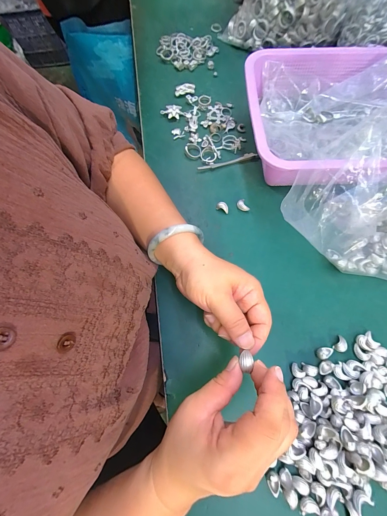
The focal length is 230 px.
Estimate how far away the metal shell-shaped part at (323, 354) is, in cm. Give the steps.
Edges: (315, 353), (333, 353)
Physical span: about 2.1 cm
Span in pixels = 333 - 315 = 18 px
Distance from the camera = focal length * physical span / span in pixels = 230 * 2.1 / 18 = 26.8 cm
